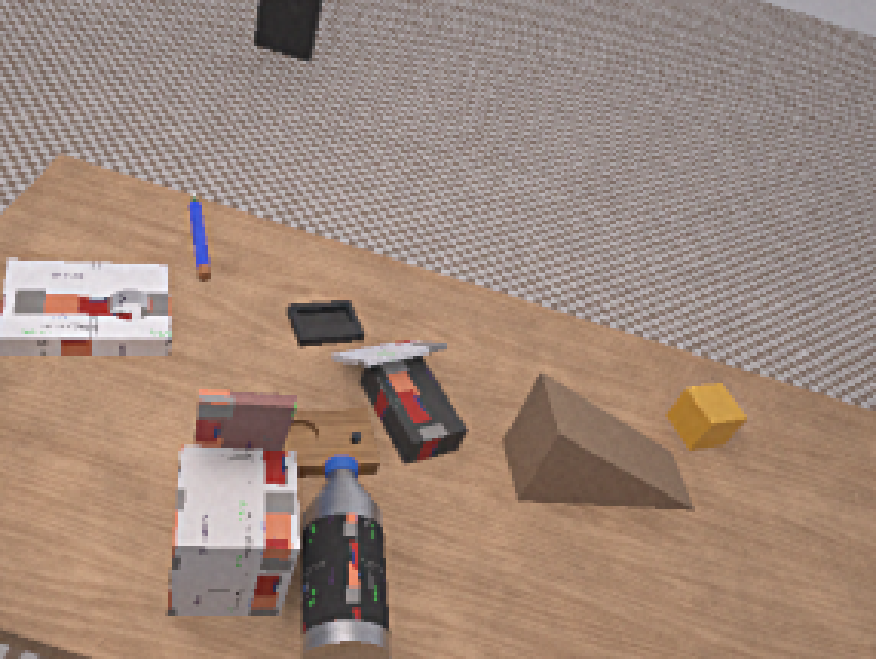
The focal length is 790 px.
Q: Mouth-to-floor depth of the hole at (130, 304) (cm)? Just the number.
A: 1.9
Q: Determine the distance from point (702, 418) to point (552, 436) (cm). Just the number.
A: 23.1
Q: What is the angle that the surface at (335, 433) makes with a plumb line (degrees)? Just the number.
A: 88
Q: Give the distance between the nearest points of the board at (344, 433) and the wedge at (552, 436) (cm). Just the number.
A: 13.7
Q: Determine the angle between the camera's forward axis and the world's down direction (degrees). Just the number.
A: 48
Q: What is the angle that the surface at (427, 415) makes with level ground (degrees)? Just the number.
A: 0
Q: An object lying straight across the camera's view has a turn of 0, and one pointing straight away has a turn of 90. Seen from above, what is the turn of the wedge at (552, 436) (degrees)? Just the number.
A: 8
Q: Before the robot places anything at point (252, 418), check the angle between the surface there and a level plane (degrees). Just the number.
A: 80
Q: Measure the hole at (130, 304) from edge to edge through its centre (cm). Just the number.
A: 4.4
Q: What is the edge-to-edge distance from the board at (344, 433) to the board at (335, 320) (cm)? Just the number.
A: 9.7
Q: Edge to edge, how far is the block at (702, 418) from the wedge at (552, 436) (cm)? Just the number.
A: 2.1
